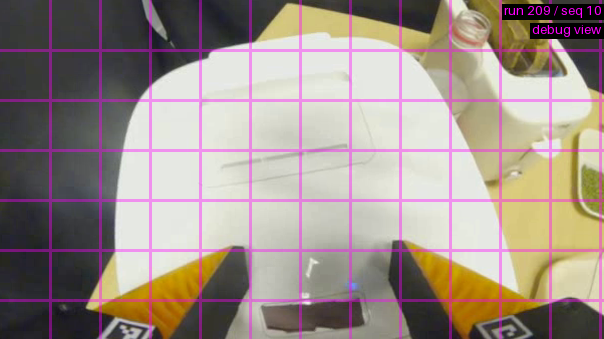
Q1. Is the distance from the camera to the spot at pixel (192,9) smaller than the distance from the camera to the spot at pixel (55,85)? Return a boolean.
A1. False

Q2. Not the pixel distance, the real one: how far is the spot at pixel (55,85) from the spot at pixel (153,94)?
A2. 488 millimeters.

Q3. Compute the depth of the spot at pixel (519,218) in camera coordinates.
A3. 360 millimeters.

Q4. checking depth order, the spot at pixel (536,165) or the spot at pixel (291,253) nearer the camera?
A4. The spot at pixel (291,253).

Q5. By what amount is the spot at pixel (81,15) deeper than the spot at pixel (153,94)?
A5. 238 millimeters.

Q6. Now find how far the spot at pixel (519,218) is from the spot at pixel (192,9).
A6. 808 millimeters.

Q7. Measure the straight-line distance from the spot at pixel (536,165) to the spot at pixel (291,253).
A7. 409 millimeters.

